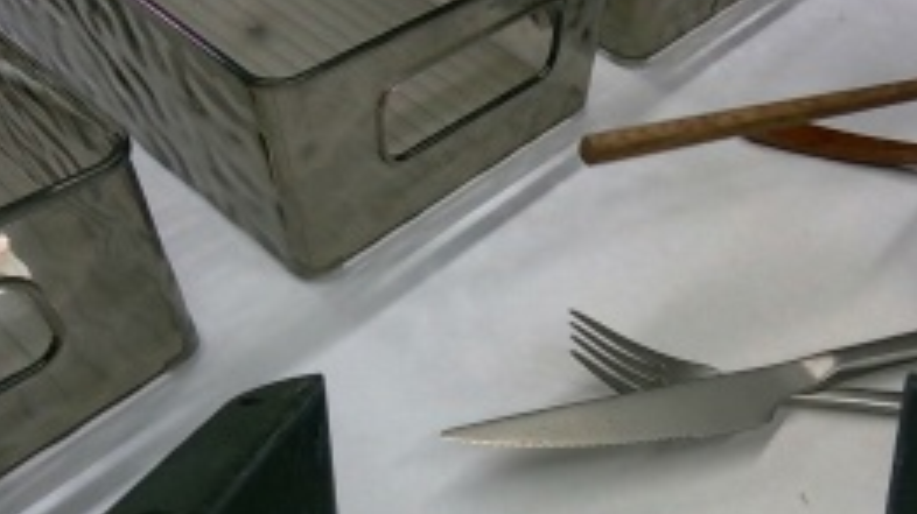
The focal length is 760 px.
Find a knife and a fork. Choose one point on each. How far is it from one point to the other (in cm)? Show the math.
Knife: at (719, 407), depth: about 22.9 cm
Fork: at (628, 365), depth: about 23.8 cm
Offset in the image plane: about 2.9 cm
Depth offset = 23.8 - 22.9 = 0.9 cm
Distance = sqrt(offset in the image plane^2 + depth offset^2) = sqrt(2.9^2 + 0.9^2) = 3.0 cm
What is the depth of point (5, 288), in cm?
16.8
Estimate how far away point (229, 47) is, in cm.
31.9
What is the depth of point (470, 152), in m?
0.274
